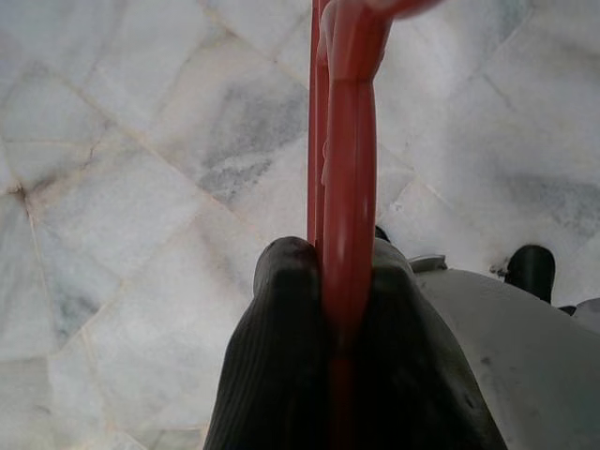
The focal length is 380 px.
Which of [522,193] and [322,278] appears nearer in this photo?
[322,278]

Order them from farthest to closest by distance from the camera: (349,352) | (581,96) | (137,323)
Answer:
(137,323) → (581,96) → (349,352)

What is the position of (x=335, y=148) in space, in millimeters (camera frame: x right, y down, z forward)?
(5, -13, 64)

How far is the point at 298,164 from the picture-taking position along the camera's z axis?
2.108 ft

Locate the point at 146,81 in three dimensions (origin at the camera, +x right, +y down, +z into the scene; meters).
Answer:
(-0.275, -0.252, 0.661)

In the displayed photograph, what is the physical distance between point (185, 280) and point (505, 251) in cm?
55.0

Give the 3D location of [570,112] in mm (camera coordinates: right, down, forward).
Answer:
(425, -180, 599)

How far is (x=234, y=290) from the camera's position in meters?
0.669

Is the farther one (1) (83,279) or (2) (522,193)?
(1) (83,279)

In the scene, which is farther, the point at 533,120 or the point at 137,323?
the point at 137,323

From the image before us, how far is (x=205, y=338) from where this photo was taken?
683mm

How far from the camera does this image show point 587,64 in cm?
59.2

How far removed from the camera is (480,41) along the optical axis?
603 millimetres

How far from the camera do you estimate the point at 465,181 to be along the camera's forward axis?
618mm

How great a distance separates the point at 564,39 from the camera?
1.944ft

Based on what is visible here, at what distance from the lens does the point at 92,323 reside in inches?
27.69

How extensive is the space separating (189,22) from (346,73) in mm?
697

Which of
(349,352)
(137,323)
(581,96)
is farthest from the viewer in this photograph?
(137,323)

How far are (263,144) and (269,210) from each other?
11.2cm

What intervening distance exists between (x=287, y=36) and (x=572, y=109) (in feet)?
1.557

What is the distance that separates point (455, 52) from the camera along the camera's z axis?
60.8cm

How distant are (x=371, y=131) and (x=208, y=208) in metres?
0.627

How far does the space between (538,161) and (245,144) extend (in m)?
0.483
